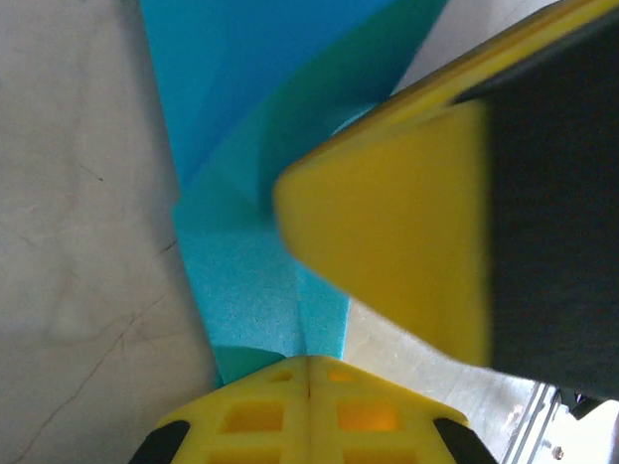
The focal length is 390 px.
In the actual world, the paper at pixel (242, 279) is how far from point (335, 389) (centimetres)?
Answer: 2.7
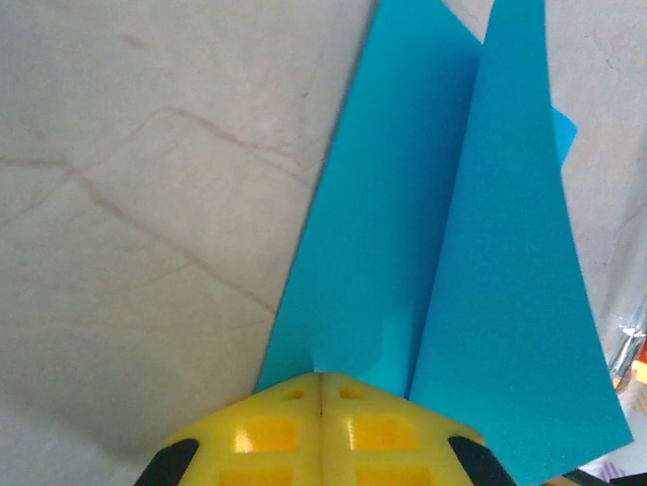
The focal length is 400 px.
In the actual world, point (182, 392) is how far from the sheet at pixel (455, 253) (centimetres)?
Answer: 6.6
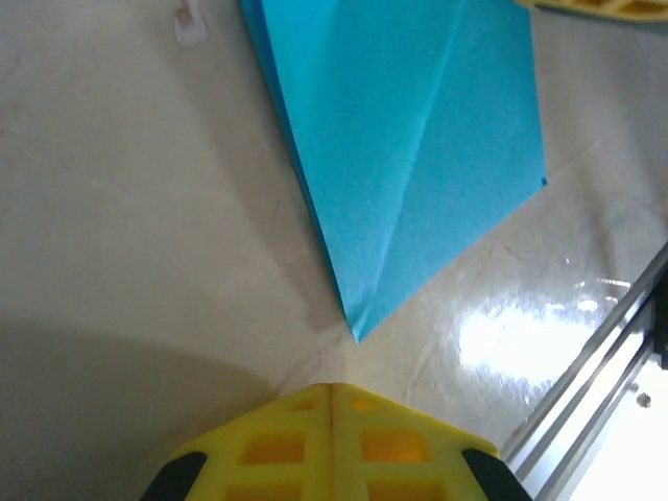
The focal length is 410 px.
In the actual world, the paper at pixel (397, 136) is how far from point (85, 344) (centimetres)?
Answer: 7.6
